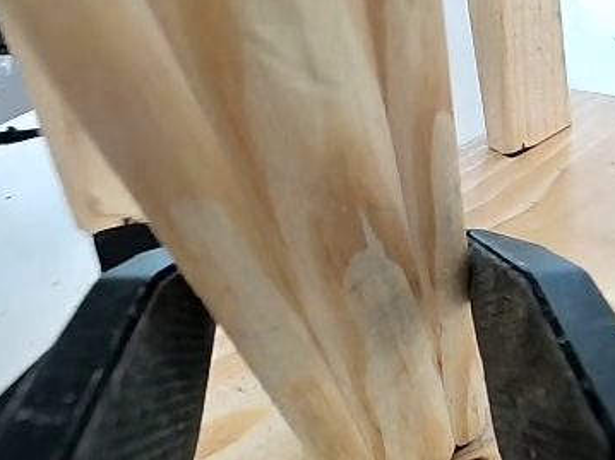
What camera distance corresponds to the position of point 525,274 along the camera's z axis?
7.1cm

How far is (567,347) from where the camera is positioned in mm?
59

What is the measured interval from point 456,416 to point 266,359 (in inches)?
2.29

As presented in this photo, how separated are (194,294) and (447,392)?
6.3 centimetres

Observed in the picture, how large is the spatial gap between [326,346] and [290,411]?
1.7cm

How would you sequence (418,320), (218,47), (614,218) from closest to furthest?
(218,47)
(418,320)
(614,218)

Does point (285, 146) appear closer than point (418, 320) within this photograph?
Yes

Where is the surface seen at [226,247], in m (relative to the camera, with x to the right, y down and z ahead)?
(-0.011, 0.002, 0.069)

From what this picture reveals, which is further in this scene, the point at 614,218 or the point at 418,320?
the point at 614,218

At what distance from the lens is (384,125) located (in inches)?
2.70

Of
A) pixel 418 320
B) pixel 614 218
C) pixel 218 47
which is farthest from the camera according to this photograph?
pixel 614 218

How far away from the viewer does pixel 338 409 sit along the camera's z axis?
95 mm

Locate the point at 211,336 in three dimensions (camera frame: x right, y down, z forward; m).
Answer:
(-0.016, 0.017, 0.086)

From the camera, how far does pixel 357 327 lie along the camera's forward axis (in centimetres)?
8.4

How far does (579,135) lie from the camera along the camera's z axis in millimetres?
266

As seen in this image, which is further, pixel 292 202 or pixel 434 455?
pixel 434 455

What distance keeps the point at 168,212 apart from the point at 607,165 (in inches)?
9.26

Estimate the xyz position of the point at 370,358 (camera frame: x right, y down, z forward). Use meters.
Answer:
(0.011, 0.022, 0.090)

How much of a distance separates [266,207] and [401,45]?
2.7cm

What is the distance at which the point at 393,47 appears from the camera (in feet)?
0.218

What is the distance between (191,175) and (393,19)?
0.032 metres

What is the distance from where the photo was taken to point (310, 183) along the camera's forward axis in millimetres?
68

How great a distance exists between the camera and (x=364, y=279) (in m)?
0.080
